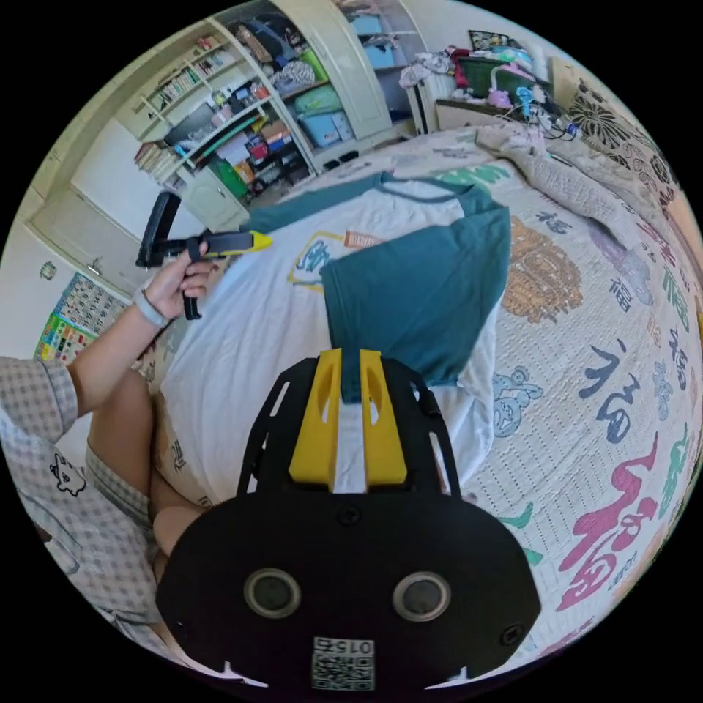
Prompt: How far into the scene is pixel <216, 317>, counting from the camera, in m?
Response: 0.367 m

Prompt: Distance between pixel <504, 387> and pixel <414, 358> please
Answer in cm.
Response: 9.8 cm

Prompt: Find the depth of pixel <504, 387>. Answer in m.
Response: 0.170 m

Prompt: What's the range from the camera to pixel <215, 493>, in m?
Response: 0.233 m

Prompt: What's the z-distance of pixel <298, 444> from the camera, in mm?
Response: 67 mm

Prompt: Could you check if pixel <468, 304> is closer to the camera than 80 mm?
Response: no

